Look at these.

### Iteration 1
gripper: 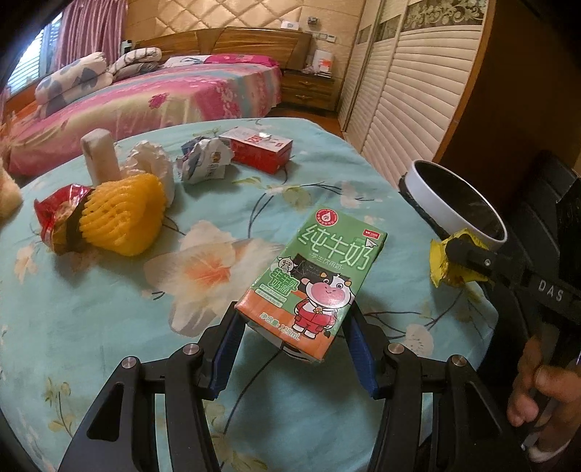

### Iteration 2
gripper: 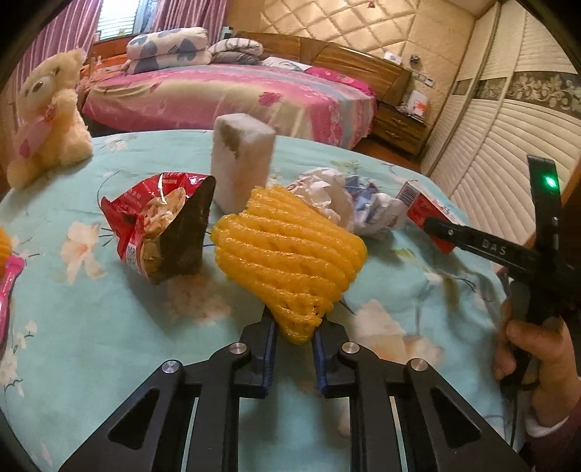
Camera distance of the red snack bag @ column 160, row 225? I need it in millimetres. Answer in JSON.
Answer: {"answer_mm": 100}
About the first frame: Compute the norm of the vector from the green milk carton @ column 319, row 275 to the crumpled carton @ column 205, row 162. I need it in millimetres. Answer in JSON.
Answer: {"answer_mm": 171}
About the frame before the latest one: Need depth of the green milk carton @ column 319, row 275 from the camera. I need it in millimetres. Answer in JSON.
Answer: {"answer_mm": 106}
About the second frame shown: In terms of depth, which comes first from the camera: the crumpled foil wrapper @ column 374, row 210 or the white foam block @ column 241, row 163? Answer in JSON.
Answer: {"answer": "white foam block"}
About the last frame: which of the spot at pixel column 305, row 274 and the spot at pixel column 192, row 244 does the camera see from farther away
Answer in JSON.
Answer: {"answer": "spot at pixel column 192, row 244"}
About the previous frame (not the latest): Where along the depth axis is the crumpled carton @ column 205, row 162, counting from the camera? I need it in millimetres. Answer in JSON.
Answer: {"answer_mm": 203}
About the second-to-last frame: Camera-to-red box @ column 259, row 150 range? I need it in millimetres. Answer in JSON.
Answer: {"answer_mm": 238}
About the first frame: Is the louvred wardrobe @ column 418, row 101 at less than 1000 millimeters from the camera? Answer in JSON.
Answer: {"answer": true}
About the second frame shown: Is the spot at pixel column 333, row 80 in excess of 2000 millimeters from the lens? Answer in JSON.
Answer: {"answer": false}
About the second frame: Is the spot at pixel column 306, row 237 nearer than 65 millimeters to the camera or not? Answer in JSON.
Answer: {"answer": false}
